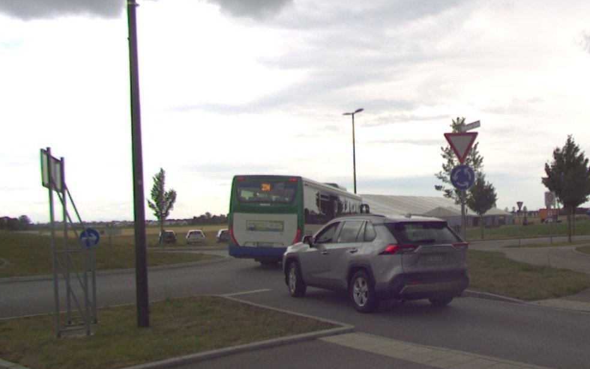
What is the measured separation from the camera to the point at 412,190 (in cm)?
1406

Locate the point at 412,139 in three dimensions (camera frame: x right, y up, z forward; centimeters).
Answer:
(276, 104, 1395)

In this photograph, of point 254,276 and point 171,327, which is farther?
point 254,276

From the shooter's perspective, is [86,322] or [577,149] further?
[577,149]

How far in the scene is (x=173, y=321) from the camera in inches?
369

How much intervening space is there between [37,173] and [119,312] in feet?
10.4

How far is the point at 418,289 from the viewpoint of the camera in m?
9.12

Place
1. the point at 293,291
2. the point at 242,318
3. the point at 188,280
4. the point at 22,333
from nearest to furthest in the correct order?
the point at 22,333, the point at 242,318, the point at 293,291, the point at 188,280

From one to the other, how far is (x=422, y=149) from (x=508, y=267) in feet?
25.6

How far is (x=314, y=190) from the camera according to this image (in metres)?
21.5

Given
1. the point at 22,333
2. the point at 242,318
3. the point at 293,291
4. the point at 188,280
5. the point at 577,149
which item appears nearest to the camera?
the point at 22,333

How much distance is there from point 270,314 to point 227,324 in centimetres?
77

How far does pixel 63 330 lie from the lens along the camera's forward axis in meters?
8.94

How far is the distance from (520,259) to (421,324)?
53.1 ft

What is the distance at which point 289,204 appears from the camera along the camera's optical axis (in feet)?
62.2

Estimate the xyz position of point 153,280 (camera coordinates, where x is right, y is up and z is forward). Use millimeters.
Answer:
(-3724, -2540, 16866)

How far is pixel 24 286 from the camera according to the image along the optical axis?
52.3 feet

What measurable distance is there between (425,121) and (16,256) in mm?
14683

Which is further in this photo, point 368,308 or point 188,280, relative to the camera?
point 188,280

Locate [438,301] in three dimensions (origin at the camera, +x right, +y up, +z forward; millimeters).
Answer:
(2560, -2026, 10380)

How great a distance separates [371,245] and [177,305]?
3644mm

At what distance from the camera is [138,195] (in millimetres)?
8942

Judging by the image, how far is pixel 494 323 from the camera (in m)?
8.38
